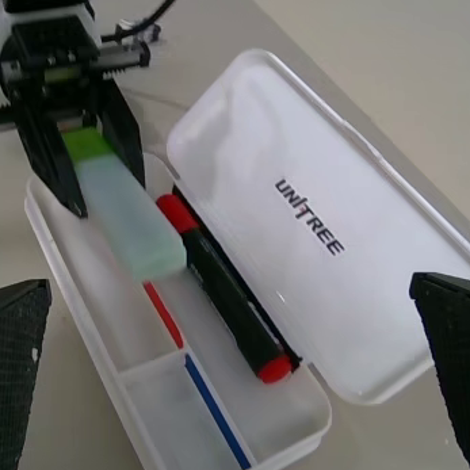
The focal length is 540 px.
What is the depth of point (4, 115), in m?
0.270
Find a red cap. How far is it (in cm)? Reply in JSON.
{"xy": [178, 210], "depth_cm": 30.3}
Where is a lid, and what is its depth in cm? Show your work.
Location: (323, 228)
Opposite edges: (253, 291), (384, 160)
Apparent size = √((384 - 253)² + (291 - 160)²) = 185 px
Real size ≈ 9.4 cm
Distance from the camera = focal length × real size / apparent size = 540 × 9.4 / 185 = 27.4 cm
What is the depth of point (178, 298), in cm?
28.0
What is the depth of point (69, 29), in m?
0.258
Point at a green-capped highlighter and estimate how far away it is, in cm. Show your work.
Location: (138, 232)
Opposite edges: (95, 222), (141, 187)
Apparent size = √((141 - 95)² + (222 - 187)²) = 58 px
Real size ≈ 2.7 cm
Distance from the camera = focal length × real size / apparent size = 540 × 2.7 / 58 = 25.1 cm
